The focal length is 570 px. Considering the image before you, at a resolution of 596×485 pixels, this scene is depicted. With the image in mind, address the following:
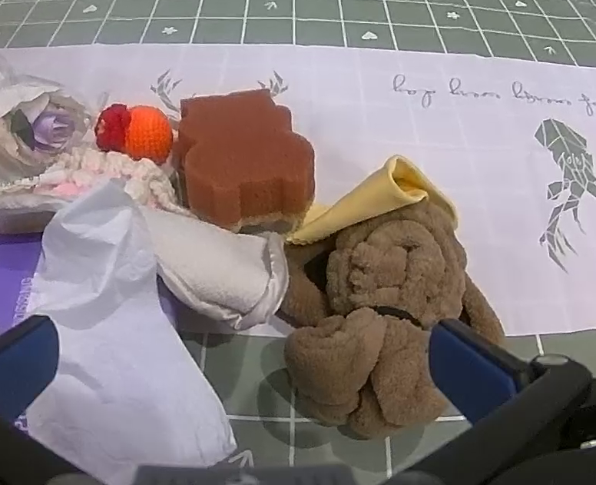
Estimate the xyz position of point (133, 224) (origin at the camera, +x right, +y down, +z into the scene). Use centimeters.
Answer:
(-6.2, -0.6, 21.0)

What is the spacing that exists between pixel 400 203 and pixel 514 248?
4.54 inches

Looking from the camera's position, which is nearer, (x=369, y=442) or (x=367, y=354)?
(x=367, y=354)

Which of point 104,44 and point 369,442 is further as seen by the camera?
point 104,44

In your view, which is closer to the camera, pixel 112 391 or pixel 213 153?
pixel 112 391

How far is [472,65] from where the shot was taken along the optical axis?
18.99 inches

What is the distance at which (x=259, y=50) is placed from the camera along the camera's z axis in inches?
18.99

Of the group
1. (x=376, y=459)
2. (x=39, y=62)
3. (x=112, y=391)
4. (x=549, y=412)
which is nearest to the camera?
(x=549, y=412)

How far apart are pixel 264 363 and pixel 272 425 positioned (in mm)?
36

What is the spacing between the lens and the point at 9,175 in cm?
33.8

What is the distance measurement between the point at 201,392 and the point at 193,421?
1.4cm

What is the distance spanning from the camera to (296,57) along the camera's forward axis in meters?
0.477

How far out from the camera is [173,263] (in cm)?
22.9

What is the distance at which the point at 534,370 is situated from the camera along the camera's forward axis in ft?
0.314

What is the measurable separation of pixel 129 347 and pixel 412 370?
119mm

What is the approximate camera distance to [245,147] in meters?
0.333

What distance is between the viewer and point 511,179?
390mm

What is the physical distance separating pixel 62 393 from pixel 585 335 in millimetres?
283

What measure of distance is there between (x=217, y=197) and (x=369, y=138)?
15.1cm

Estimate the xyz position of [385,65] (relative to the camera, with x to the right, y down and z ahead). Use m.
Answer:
(0.077, -0.150, 0.474)

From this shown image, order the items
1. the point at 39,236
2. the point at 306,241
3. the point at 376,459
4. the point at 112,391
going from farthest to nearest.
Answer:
the point at 306,241
the point at 376,459
the point at 39,236
the point at 112,391

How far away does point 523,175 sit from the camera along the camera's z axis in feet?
1.291

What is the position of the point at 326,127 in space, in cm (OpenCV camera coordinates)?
(2.1, -8.4, 41.7)
